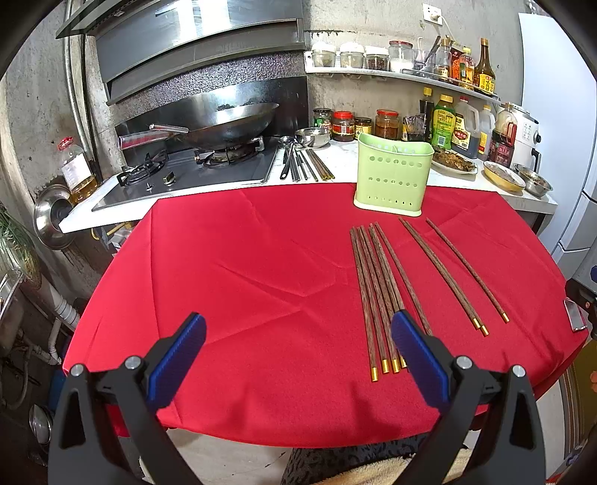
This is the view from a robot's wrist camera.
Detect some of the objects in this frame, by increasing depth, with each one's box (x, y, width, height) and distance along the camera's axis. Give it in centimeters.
brown wooden chopstick: [400, 218, 88, 119], 23.6 cm
brown wooden chopstick: [374, 222, 59, 114], 24.5 cm
brown wooden chopstick: [350, 228, 28, 154], 28.0 cm
brown wooden chopstick: [357, 226, 46, 147], 28.9 cm
brown wooden chopstick: [353, 228, 36, 145], 31.0 cm
light green plastic basket: [354, 133, 80, 83], 37.4 cm
plate of food: [432, 151, 46, 24], 57.7 cm
green yellow bottle: [431, 94, 25, 56], 66.2 cm
plastic oil bottle: [451, 96, 30, 63], 67.5 cm
black gas stove: [92, 138, 186, 73], 69.4 cm
stainless steel bowl: [295, 128, 36, 20], 70.5 cm
glass jar: [375, 109, 25, 31], 70.7 cm
glass jar: [331, 111, 24, 31], 73.6 cm
glass jar: [313, 108, 19, 23], 73.7 cm
glass jar: [355, 117, 18, 21], 74.9 cm

